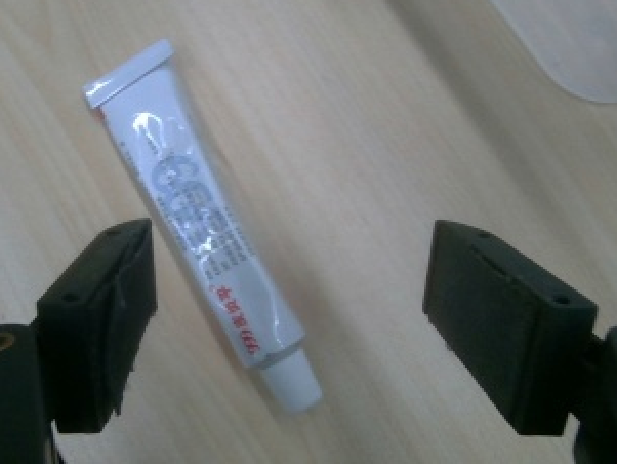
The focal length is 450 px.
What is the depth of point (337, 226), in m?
0.15
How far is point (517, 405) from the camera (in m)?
0.07
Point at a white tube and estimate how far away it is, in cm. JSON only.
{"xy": [136, 95], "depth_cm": 15.0}
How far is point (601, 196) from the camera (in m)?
0.16
